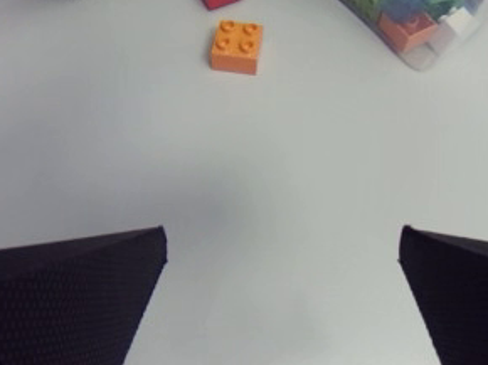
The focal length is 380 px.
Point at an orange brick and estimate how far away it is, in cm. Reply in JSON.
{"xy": [238, 37], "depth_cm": 25.6}
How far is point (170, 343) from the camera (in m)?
0.183
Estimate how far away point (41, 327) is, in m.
0.048
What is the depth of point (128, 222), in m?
0.211
